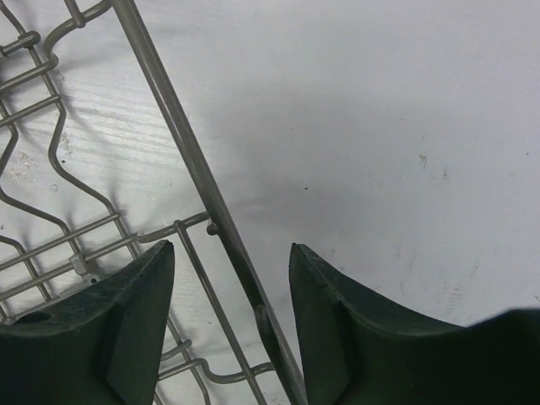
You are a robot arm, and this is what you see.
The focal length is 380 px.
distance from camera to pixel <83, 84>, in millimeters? 194 mm
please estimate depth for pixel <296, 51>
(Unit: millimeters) 207 mm
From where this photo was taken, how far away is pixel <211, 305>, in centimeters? 22.4 cm
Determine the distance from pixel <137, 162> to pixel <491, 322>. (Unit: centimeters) 19.5 cm
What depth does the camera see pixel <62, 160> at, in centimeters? 19.9 cm
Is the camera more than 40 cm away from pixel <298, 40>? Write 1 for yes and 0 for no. 0
